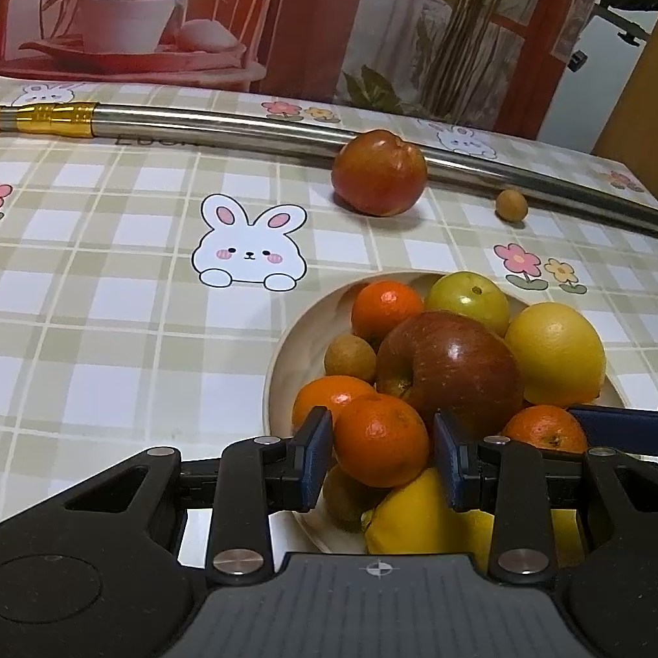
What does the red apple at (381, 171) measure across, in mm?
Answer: 65 mm
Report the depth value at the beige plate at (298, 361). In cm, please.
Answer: 21.9 cm
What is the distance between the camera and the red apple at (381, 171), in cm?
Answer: 32.3 cm
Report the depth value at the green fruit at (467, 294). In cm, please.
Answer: 24.8 cm
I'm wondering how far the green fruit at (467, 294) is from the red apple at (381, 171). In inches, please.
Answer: 4.8 in
